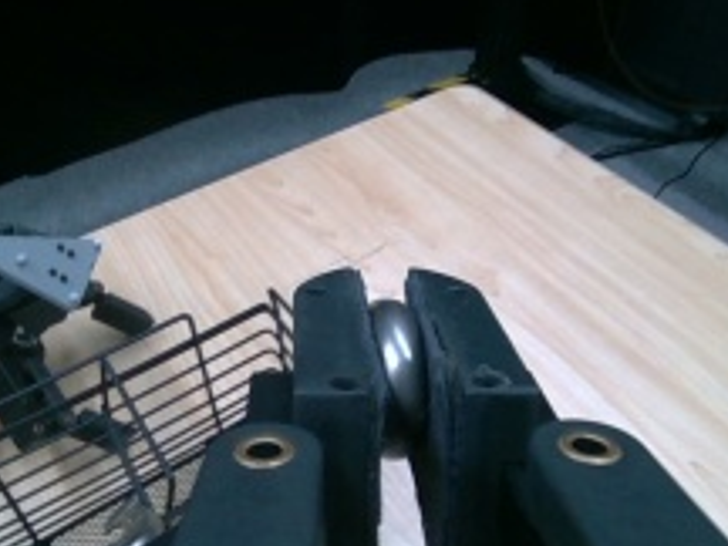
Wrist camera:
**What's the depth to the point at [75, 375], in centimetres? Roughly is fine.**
51 centimetres

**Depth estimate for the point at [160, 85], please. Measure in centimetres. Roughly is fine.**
157 centimetres

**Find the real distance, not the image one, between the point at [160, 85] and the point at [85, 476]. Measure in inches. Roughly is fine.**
50 inches

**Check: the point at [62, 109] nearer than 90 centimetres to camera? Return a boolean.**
False

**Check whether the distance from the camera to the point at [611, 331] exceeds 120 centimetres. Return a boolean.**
False

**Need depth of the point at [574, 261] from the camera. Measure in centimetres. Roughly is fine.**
58 centimetres

